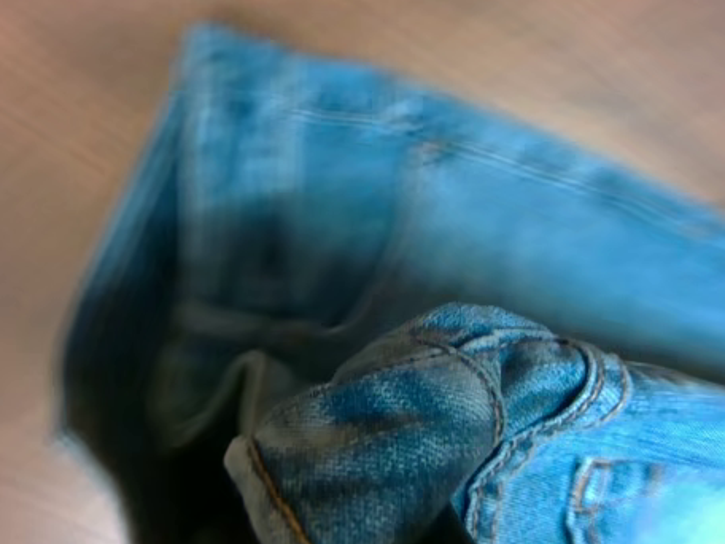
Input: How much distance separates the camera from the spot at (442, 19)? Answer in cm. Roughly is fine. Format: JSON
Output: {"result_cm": 23}
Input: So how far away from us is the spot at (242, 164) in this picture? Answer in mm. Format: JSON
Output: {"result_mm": 230}
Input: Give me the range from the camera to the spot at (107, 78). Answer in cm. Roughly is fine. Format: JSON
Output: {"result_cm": 22}
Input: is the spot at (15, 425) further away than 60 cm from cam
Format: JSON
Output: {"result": false}
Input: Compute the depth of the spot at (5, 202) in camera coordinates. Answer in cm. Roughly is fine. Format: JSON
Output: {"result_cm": 23}
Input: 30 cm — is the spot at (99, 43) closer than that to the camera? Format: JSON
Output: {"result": true}
